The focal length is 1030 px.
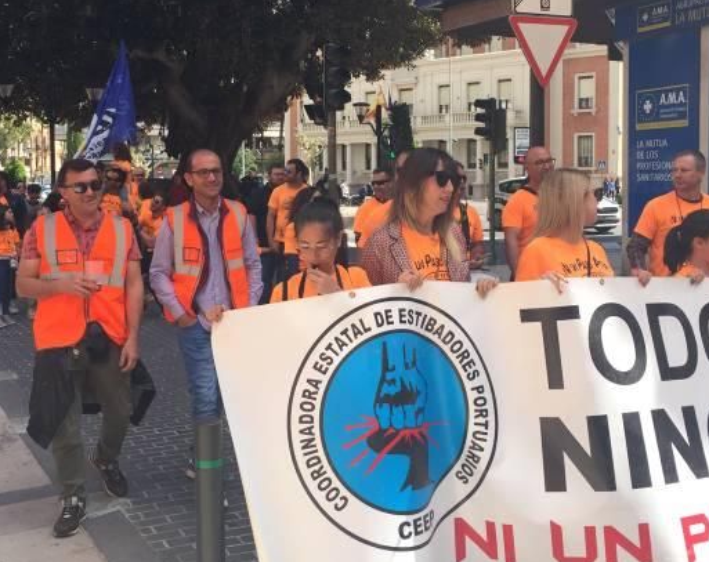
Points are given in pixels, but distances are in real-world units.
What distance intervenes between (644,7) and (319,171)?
211ft

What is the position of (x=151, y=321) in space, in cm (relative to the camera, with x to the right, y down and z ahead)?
(-237, 47, 1204)

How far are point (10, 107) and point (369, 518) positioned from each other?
78.5 ft

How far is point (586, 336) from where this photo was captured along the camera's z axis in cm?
365

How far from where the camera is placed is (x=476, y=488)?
3598 mm

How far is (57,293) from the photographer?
484 cm

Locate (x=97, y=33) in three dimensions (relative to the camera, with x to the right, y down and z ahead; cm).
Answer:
(-441, -425, 1758)

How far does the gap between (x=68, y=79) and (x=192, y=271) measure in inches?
627

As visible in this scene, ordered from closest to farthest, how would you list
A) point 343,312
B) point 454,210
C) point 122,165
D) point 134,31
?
point 343,312
point 454,210
point 122,165
point 134,31

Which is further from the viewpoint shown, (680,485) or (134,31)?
(134,31)

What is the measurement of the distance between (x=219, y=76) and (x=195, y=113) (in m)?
0.89

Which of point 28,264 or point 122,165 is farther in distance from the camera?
point 122,165

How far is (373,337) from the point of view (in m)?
3.53

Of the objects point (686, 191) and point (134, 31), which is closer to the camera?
point (686, 191)

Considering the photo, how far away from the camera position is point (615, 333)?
12.1 ft

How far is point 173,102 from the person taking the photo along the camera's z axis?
67.2ft

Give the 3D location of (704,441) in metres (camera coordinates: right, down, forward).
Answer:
(1.28, 0.59, 3.75)

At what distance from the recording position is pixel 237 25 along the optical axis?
17514mm

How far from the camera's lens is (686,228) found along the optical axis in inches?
173

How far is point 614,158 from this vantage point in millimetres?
53737

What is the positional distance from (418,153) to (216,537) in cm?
183

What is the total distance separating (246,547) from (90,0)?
13393 mm

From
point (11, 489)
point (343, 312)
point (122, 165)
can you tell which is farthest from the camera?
point (122, 165)
